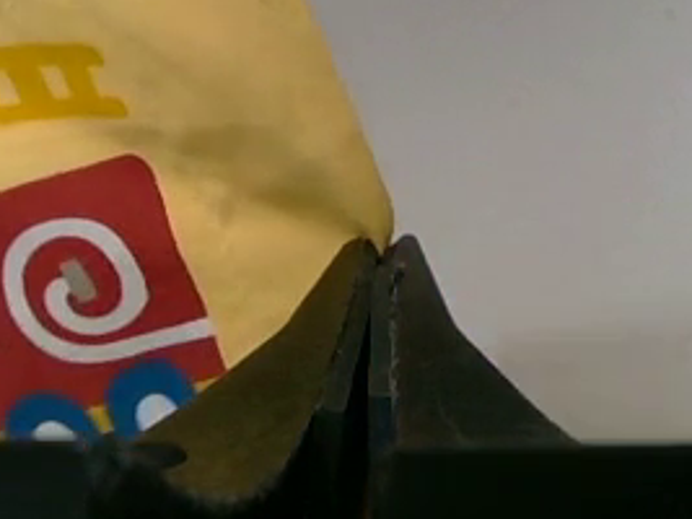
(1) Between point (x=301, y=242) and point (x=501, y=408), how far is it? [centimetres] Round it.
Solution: 7 centimetres
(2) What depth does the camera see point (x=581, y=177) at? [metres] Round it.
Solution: 0.48 metres
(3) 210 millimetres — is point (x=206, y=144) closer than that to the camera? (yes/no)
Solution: Yes
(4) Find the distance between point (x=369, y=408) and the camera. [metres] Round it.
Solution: 0.09 metres
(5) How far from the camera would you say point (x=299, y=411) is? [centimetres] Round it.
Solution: 9 centimetres
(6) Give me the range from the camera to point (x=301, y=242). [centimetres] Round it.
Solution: 15 centimetres
